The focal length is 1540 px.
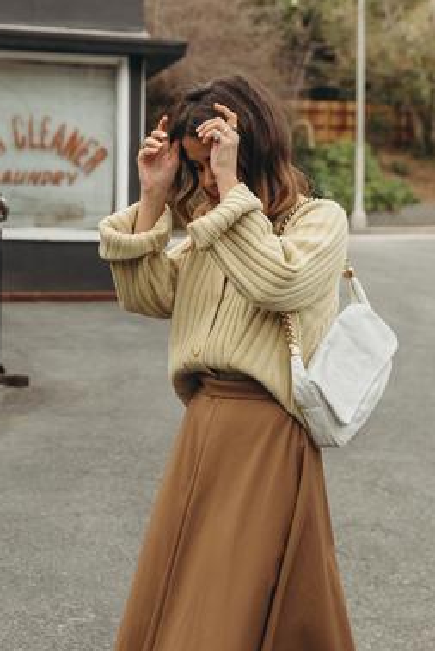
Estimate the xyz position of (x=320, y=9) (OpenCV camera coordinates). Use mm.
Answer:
(3233, -9901, 48533)

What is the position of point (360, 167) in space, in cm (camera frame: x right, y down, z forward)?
(385, -426, 4164)

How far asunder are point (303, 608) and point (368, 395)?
0.50m

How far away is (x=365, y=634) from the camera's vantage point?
565 cm

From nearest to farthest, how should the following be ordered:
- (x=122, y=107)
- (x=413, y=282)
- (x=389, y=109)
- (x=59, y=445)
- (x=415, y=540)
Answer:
(x=415, y=540)
(x=59, y=445)
(x=122, y=107)
(x=413, y=282)
(x=389, y=109)

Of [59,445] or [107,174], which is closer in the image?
[59,445]

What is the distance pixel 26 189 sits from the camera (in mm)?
19199

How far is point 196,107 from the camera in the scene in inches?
134

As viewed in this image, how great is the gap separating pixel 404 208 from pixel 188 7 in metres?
8.80

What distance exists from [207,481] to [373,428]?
7280 millimetres

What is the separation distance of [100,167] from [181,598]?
638 inches

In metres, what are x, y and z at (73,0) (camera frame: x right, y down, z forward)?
(-1.79, -4.03, 19.34)

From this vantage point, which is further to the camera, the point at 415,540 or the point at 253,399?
the point at 415,540

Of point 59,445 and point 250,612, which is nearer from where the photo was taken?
point 250,612

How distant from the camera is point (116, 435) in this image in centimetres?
994

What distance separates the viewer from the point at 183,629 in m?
3.34

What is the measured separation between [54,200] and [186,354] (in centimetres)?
1595

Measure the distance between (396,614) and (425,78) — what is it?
43.7 meters

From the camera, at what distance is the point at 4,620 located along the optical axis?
5706mm

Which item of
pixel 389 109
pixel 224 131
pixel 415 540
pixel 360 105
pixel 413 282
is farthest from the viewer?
pixel 389 109

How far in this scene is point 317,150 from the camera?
45.3m

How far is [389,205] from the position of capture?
146 feet

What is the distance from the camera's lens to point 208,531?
3.38 m
